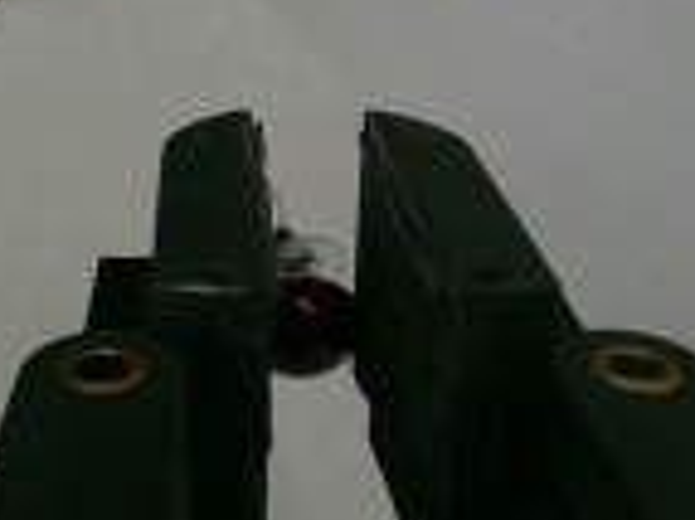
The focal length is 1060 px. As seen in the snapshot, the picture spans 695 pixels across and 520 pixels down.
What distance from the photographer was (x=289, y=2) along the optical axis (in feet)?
0.698

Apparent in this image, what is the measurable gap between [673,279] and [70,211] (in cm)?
10.6

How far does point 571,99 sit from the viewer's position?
0.669 feet

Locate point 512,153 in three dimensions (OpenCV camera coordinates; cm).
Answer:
(3.0, -2.0, 19.8)

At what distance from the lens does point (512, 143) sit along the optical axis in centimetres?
19.9

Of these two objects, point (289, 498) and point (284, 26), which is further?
point (284, 26)

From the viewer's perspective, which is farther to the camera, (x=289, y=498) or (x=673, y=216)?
(x=673, y=216)

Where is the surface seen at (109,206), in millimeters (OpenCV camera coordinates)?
(-44, -10, 191)

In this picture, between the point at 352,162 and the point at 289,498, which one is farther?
the point at 352,162

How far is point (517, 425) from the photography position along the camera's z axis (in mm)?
77

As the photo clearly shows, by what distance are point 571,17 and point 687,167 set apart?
0.038 metres

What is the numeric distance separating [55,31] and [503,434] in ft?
0.525

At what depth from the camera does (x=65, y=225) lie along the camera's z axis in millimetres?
189

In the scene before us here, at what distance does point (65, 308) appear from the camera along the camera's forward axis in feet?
0.596

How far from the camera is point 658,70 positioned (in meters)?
0.207

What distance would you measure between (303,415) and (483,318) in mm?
106

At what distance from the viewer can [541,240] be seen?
191mm

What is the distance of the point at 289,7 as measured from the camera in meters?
0.212

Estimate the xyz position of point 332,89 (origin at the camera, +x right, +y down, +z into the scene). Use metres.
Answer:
(-0.003, -0.033, 0.203)
